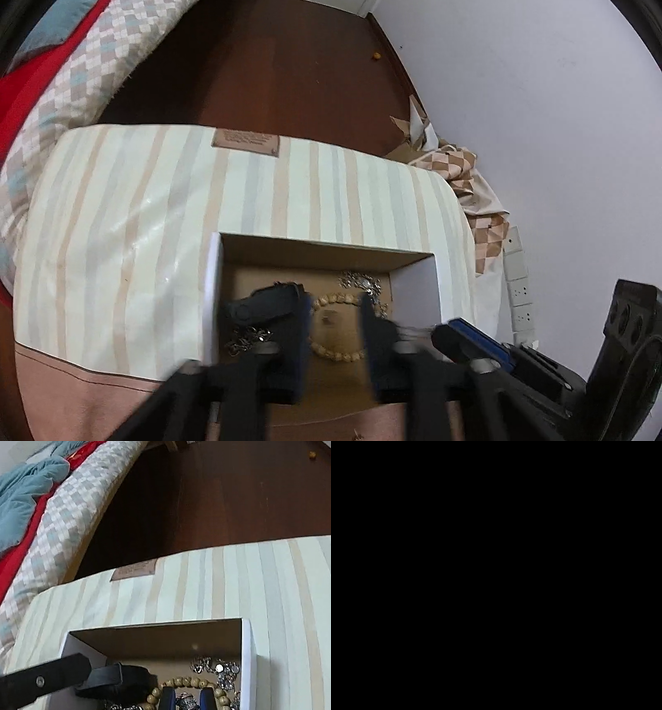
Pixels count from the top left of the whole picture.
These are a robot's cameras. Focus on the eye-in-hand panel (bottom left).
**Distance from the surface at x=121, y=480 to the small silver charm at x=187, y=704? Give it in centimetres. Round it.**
~97cm

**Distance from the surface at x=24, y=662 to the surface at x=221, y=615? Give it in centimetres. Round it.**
~33cm

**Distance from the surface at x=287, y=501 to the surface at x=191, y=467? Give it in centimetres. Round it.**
~81cm

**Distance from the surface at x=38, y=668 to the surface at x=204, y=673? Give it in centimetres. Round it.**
~15cm

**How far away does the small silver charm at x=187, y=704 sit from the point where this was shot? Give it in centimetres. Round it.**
~12cm

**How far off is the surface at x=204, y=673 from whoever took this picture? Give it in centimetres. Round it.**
~21cm

